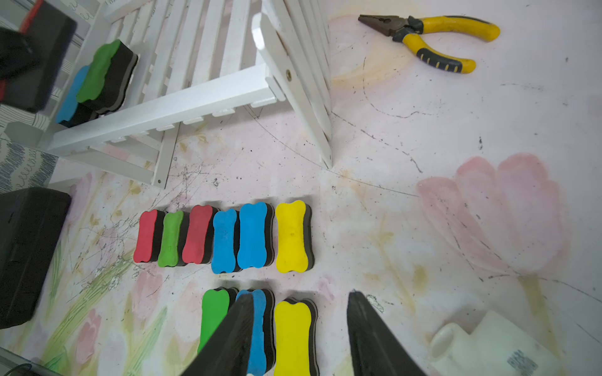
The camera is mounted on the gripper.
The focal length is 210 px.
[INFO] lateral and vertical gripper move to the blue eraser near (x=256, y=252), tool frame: Left by 0.049 metres, down by 0.084 metres
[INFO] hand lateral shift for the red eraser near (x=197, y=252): Left by 0.130 metres
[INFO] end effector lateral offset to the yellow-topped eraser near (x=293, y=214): Left by 0.006 metres
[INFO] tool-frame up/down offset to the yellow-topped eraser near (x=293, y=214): Down by 0.045 metres
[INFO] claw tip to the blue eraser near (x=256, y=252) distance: 0.153 metres
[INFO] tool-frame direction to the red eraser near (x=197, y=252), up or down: Down
